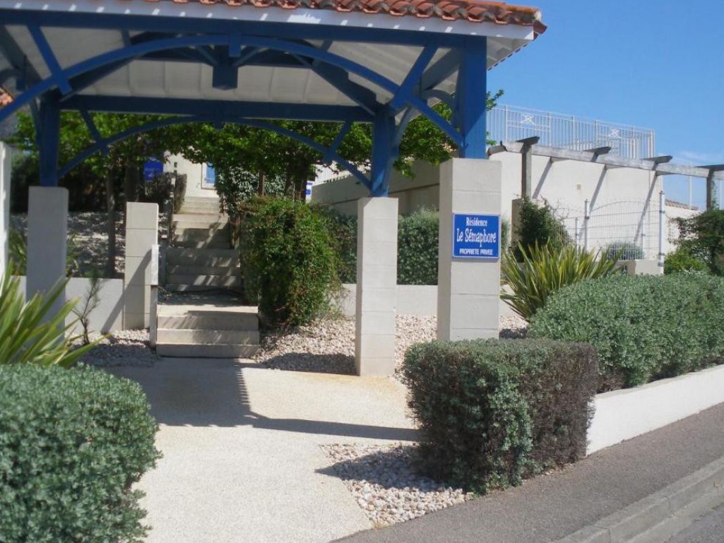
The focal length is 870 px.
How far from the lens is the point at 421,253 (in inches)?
648

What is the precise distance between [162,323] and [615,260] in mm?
7023

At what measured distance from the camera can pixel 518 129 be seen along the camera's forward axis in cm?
2364

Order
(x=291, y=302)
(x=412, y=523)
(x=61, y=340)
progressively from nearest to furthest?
(x=412, y=523), (x=61, y=340), (x=291, y=302)

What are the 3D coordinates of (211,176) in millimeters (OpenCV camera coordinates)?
(-5419, -3438, 31843)

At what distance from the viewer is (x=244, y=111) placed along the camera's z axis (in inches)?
482

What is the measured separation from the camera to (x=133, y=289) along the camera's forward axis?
14393 mm

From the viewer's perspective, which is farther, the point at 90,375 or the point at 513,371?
the point at 513,371

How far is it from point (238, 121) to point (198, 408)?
4.56 meters

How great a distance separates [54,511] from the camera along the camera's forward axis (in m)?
4.01

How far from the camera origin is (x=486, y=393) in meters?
6.61

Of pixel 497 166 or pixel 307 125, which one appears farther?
pixel 307 125

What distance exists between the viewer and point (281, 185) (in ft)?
78.2

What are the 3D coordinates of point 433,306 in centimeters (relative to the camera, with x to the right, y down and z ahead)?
(129, 64, 1571)

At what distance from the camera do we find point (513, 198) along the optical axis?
21.2 meters

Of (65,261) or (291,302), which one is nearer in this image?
(65,261)

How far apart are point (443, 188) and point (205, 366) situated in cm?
487

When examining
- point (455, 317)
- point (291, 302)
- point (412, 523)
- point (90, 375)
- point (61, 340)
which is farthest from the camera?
point (291, 302)

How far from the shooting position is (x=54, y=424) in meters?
4.05

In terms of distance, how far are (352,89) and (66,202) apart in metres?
3.87

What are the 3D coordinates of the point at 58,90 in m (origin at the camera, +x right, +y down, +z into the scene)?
(-3.80, -2.27, 11.14)

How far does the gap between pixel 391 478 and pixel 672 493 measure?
225 centimetres

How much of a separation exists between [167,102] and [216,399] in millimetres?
4422
